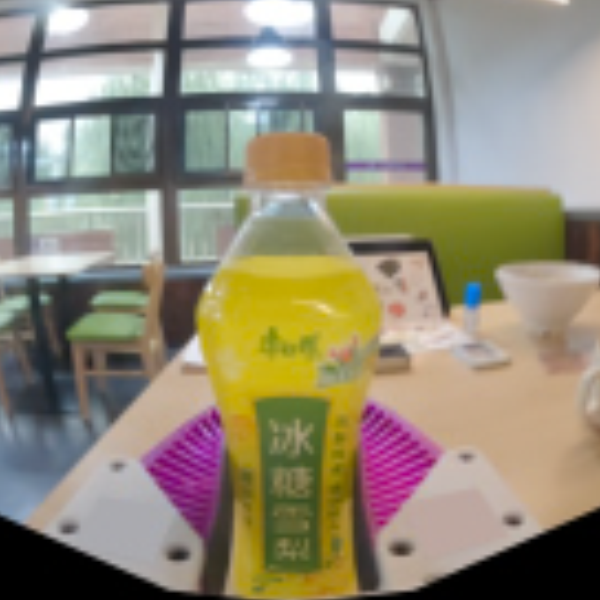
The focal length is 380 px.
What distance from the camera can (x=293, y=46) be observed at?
281.1cm

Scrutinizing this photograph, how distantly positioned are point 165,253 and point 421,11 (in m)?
3.218

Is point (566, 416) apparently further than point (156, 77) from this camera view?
No

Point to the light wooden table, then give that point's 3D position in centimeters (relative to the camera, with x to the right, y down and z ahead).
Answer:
[505, 425], at (20.9, 13.5, 34.1)

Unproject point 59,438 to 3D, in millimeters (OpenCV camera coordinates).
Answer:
(-1297, 807, 1705)

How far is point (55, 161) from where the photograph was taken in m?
2.615

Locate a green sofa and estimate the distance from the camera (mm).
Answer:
[505,222], 1334 mm

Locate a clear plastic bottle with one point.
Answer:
(293, 359)

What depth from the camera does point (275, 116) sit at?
9.729 feet

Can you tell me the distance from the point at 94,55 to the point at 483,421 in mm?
3611

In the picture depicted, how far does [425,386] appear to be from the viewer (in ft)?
1.502

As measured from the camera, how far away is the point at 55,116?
2.505m

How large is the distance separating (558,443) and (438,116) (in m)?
3.279

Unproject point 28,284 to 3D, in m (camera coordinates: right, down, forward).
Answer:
(-1.486, -0.038, 1.733)

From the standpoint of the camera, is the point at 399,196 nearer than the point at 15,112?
Yes

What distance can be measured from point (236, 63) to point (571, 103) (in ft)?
8.572

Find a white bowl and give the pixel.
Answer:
(549, 297)

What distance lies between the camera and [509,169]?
6.929 ft

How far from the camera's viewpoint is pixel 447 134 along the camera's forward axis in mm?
2858

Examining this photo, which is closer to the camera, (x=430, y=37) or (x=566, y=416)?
(x=566, y=416)

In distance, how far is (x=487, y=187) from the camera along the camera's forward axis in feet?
4.403
